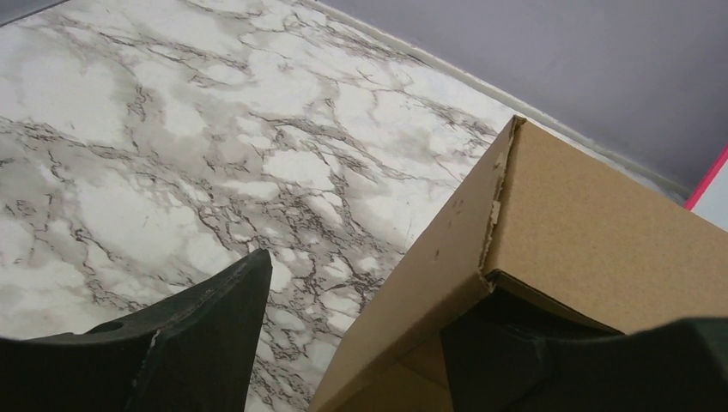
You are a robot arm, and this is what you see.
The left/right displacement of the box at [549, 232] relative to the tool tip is 0.044 m to the right.
